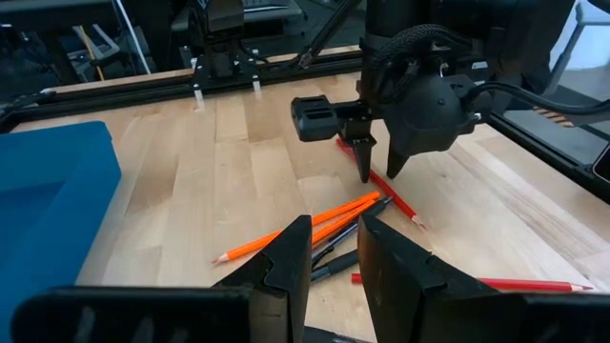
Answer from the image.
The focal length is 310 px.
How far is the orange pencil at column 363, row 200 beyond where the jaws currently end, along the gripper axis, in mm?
184

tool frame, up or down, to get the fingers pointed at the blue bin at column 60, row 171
down

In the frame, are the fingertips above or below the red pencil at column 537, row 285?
above

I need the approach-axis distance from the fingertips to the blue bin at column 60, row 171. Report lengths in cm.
25.6

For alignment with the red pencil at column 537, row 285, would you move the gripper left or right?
right

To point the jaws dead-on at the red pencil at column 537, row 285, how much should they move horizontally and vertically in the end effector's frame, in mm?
right by 161, down by 100

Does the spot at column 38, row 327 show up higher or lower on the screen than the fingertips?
lower

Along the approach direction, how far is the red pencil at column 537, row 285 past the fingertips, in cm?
9.0

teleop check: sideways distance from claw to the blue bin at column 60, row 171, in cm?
left by 31.5

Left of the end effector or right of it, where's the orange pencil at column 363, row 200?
right

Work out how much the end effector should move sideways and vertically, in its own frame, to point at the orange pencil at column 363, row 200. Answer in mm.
right by 45, down by 74

